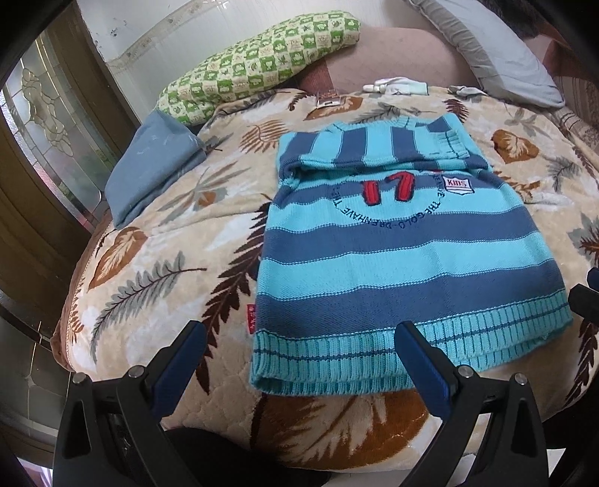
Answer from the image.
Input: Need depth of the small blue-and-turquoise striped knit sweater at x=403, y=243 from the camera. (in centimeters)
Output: 18.7 centimeters
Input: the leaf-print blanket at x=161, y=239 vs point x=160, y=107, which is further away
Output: Point x=160, y=107
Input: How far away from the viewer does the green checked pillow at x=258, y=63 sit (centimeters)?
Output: 40.9 centimeters
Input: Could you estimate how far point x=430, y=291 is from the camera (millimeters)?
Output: 155 millimeters
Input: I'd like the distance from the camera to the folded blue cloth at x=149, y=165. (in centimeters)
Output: 38.7 centimeters
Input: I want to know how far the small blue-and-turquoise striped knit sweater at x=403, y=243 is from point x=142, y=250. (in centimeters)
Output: 35.1 centimeters
